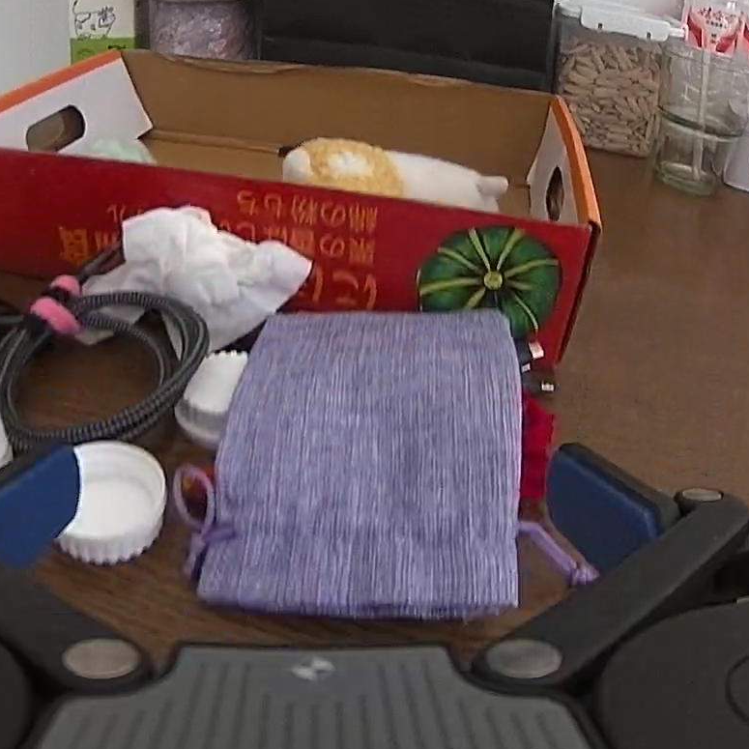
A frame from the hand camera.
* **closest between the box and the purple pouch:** The purple pouch
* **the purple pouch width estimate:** 9.3 cm
